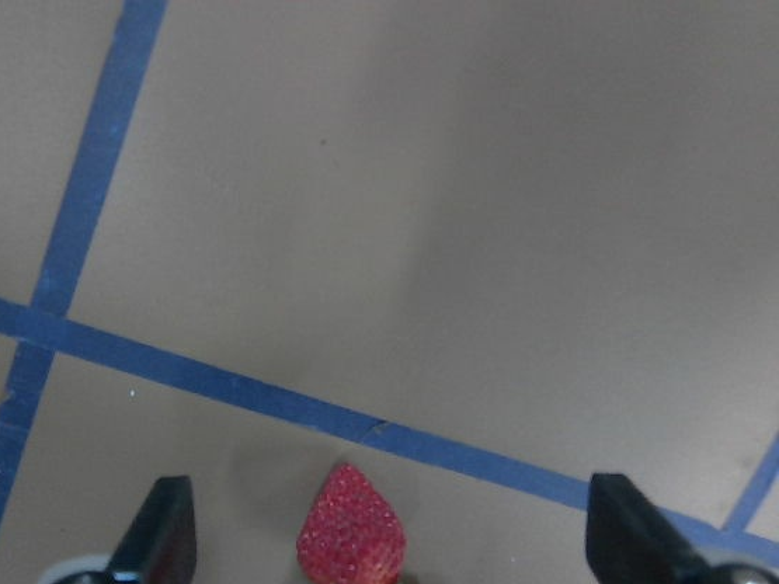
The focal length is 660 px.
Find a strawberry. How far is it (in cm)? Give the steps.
Position in the image: (350, 546)
Edges: (307, 515), (401, 562)
Size in pixels = √((401 − 307)² + (562 − 515)²) = 105 px
Actual size ≈ 3.0 cm
Distance = focal length × actual size ÷ size in pixels = 660 × 3.0 ÷ 105 = 18.9 cm
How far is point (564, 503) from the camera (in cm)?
21.9
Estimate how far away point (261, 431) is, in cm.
19.5
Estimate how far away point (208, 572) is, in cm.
20.6
